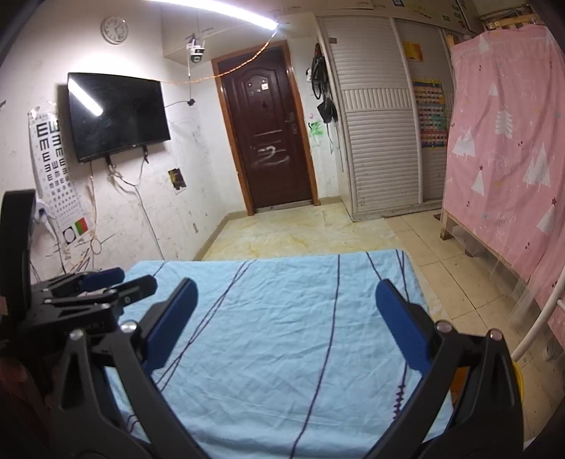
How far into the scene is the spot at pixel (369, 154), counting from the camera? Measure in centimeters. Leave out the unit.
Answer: 177
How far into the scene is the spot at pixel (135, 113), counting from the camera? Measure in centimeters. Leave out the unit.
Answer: 110
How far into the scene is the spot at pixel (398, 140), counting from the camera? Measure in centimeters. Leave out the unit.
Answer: 168
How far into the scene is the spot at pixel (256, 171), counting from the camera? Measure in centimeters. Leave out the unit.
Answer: 257
